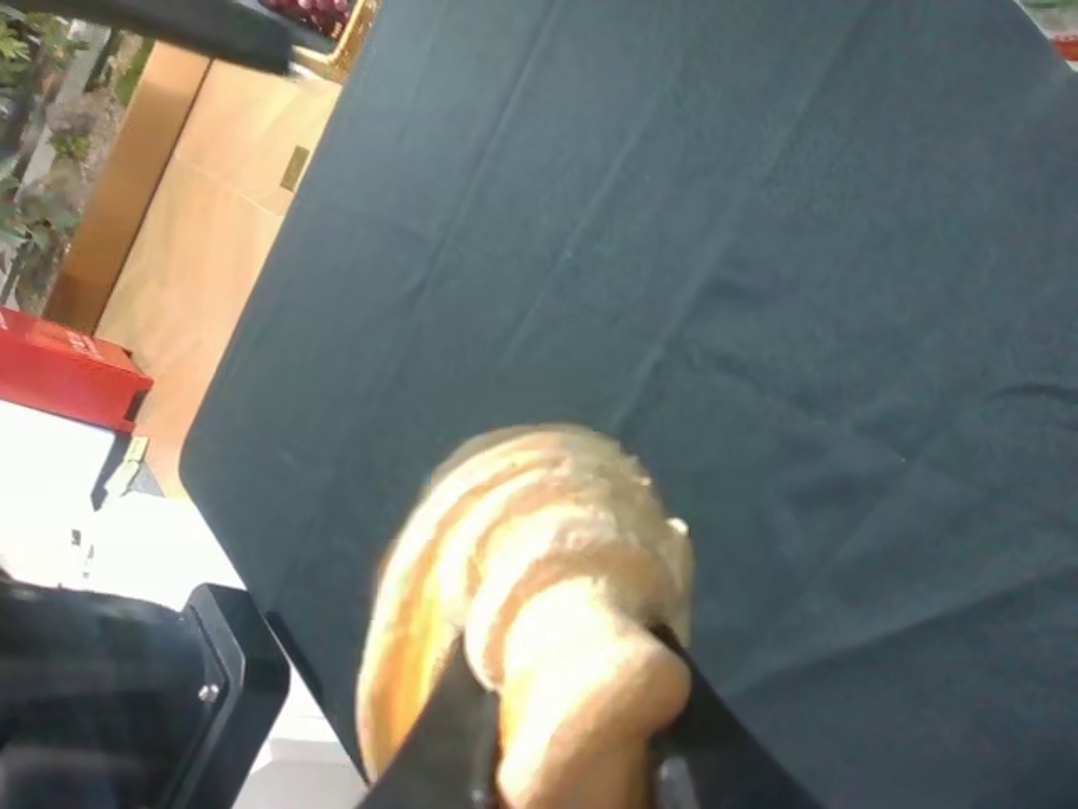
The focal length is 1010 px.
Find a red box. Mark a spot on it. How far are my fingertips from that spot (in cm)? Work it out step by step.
Where the fingertips would meet: at (574, 672), depth: about 12.0 cm
Red box: at (59, 380), depth: about 292.4 cm
Forward = object depth - fingertip depth = 292.4 - 12.0 = 280.4 cm
Right of the fingertips: about -135.9 cm
Down from the fingertips: about -12.2 cm
Total distance = sqrt(forward^2 + right^2 + down^2) = sqrt(280.4^2 + (-135.9)^2 + (-12.2)^2) = 311.8 cm
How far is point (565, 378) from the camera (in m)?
0.417
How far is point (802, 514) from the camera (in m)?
0.320
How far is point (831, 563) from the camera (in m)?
0.307
